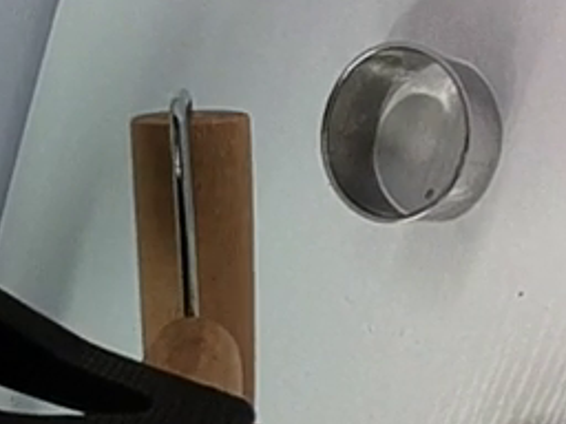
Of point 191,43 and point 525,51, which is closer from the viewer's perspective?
point 525,51

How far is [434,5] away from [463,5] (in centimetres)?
1.5

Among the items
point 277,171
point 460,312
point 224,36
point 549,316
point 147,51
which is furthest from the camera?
point 147,51

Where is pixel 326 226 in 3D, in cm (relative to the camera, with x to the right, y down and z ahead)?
(2.0, 0.7, 36.0)

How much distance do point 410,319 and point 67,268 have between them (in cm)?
27.0

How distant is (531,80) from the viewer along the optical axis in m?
0.294

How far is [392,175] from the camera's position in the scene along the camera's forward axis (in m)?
0.329

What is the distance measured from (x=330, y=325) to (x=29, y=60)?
336mm

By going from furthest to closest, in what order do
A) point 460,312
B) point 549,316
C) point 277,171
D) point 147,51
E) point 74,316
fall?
point 74,316
point 147,51
point 277,171
point 460,312
point 549,316

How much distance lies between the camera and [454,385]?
1.017 ft

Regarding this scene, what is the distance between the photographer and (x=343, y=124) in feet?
1.055

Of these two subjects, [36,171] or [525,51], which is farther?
[36,171]

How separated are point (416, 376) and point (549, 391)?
0.062 meters

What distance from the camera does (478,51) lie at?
311 millimetres

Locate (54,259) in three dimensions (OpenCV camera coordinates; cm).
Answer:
(-16.0, 3.4, 51.7)

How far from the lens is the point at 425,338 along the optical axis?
32.1cm

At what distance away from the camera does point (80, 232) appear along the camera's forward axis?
49.7 centimetres

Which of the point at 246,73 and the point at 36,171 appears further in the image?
the point at 36,171

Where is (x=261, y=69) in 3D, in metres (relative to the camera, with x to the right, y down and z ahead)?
(-0.010, -0.074, 0.394)

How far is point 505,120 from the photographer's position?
0.301 metres

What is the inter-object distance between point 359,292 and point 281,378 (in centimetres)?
6.4

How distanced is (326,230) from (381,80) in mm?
78

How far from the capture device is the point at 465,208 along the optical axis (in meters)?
0.310
